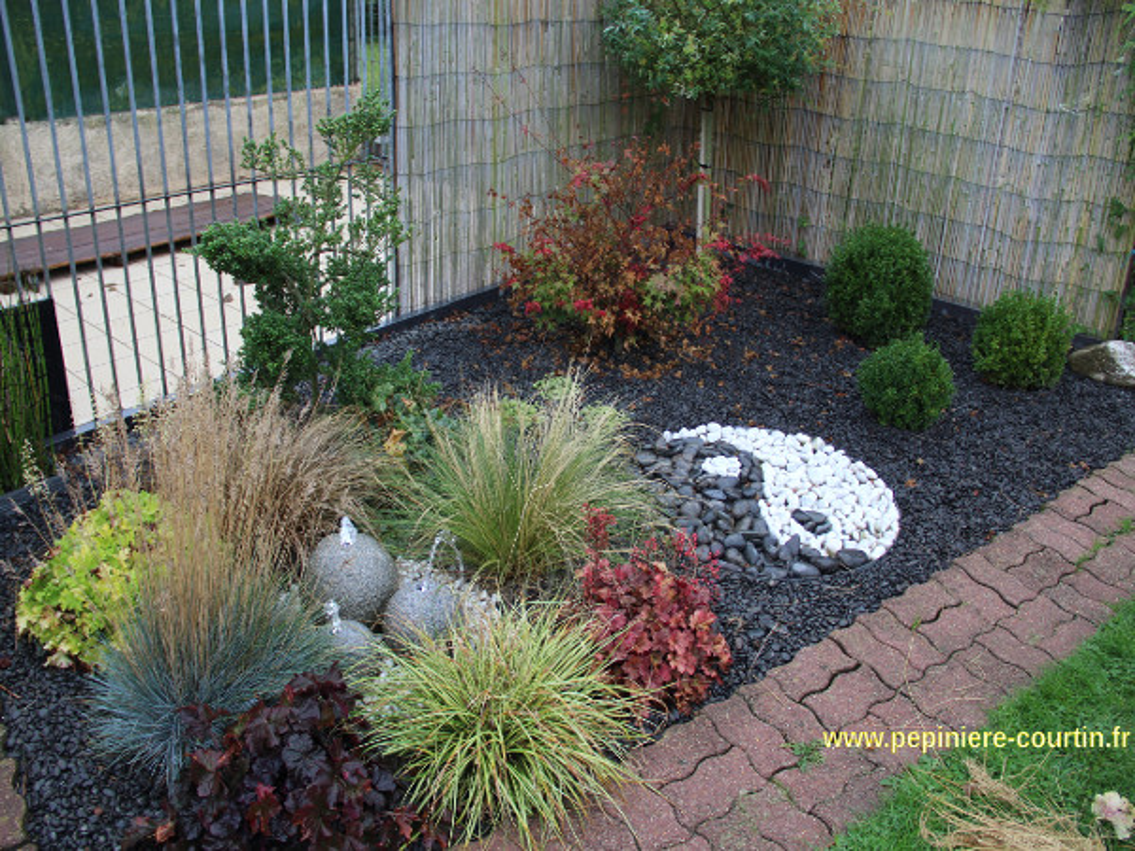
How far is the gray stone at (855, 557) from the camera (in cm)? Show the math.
Edges: (836, 557), (871, 559)
Actual span ≈ 15.2 cm
Apparent span = √((871 − 836)² + (559 − 557)²) = 35 px
Focal length ≈ 990 px
Distance from the camera = focal length × actual span / apparent span = 990 × 15.2 / 35 = 429.9 cm
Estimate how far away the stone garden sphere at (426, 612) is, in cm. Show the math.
Edges: (384, 609), (460, 609)
Actual span ≈ 27.6 cm
Apparent span = 460 − 384 = 76 px
Distance from the camera = focal length × actual span / apparent span = 990 × 27.6 / 76 = 359.5 cm
